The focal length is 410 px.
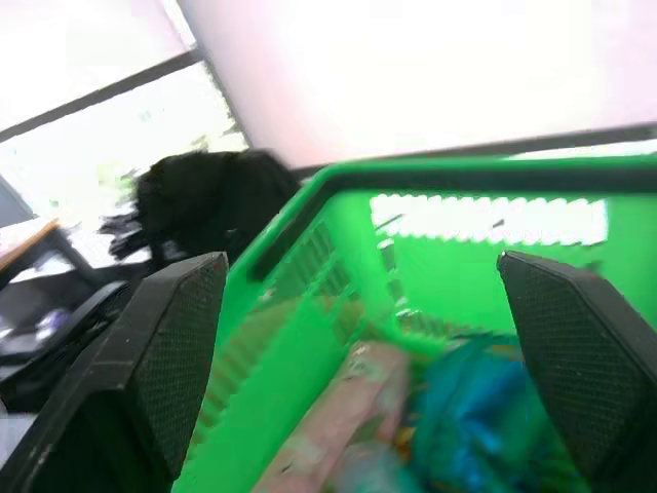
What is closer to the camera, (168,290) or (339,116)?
(168,290)

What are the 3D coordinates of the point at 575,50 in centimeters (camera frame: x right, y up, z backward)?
(33.6, 26.9, -54.3)

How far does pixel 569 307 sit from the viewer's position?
0.247ft

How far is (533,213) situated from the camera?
0.277 m

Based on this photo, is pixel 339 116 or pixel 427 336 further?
pixel 339 116

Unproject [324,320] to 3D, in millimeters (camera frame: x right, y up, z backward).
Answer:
(-3, -65, -364)

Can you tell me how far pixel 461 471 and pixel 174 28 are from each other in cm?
115.7

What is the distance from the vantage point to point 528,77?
0.592m

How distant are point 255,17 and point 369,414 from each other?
28.98 inches

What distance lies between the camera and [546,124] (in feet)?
2.021

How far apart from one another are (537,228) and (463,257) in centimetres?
6.1

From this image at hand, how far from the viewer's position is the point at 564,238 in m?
0.270

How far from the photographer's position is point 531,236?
11.15 inches

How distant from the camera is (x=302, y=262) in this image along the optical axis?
33.7 cm

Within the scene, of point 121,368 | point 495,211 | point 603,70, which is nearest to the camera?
point 121,368

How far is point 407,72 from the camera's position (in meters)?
0.679

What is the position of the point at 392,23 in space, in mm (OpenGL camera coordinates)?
(102, 359, -640)

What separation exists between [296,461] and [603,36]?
2.032 ft

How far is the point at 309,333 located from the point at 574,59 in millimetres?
526

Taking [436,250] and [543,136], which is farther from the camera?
[543,136]

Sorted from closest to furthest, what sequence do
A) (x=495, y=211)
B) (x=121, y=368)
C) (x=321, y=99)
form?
(x=121, y=368)
(x=495, y=211)
(x=321, y=99)

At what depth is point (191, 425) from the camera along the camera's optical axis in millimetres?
76

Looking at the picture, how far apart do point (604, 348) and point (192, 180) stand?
2.629 feet
